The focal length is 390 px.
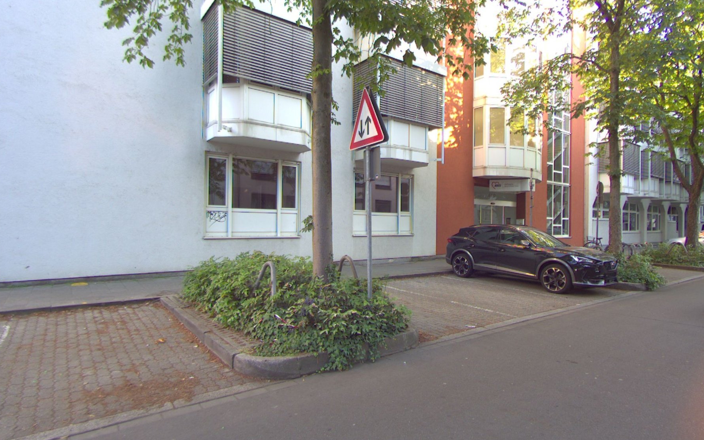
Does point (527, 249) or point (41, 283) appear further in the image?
point (527, 249)

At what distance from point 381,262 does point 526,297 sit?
17.4ft

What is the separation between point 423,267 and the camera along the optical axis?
11608mm

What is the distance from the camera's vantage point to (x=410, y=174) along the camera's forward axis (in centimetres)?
1421

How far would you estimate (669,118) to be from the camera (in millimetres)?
16209

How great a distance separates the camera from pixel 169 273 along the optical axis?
9.24 m

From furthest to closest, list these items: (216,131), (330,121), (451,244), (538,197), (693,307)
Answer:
(538,197)
(451,244)
(216,131)
(693,307)
(330,121)

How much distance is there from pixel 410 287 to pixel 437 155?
5756 millimetres

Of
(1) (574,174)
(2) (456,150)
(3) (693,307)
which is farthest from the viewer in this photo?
(1) (574,174)

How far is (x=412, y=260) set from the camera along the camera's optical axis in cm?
1349

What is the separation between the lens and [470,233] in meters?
11.3

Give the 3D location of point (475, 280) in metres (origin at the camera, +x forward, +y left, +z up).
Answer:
(10.30, -3.27, -1.53)

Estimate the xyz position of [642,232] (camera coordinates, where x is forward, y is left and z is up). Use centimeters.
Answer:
(2910, -2174, -87)

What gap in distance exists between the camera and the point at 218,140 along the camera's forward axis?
9949 mm

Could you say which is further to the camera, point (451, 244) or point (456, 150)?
point (456, 150)

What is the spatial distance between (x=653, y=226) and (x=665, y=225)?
2.80m

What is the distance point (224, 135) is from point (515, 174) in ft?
40.8

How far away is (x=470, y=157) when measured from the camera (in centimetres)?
1673

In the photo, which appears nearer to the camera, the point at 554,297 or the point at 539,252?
the point at 554,297

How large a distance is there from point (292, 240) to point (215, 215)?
2.33 metres

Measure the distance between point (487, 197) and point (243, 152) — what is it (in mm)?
12204

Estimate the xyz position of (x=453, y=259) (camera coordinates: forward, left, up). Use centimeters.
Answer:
(1158, -304, -113)

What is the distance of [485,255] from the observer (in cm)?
1058
